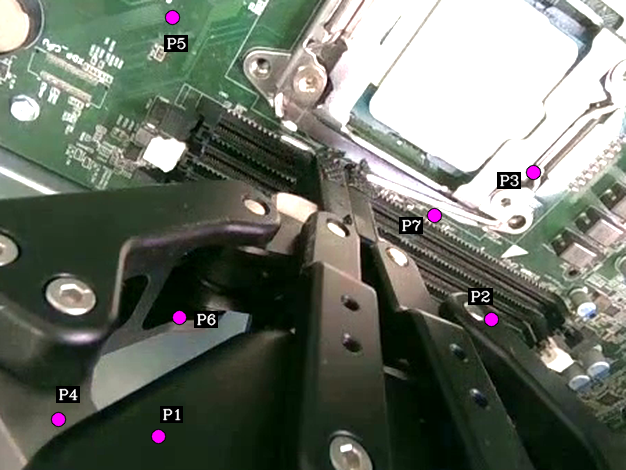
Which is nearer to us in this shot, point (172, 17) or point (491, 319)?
point (491, 319)
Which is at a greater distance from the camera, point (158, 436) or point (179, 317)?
point (179, 317)
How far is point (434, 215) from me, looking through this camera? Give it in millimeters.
~176 mm
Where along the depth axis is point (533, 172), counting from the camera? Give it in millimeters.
~163 mm
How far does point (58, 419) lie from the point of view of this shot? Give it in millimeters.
~65 mm
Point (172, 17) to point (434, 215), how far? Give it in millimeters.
~97 mm
